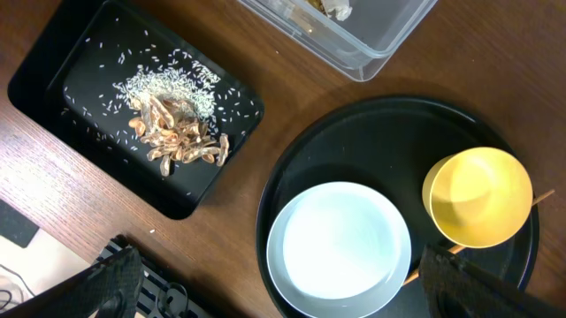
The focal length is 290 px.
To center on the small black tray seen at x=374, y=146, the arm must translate right.
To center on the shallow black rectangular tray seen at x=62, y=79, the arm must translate left.
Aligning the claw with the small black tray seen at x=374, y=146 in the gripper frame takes 120 mm to the right and 79 mm down.
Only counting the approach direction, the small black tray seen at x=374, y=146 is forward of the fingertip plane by 280 mm.
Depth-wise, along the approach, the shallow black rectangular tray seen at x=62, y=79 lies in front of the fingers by 316 mm.
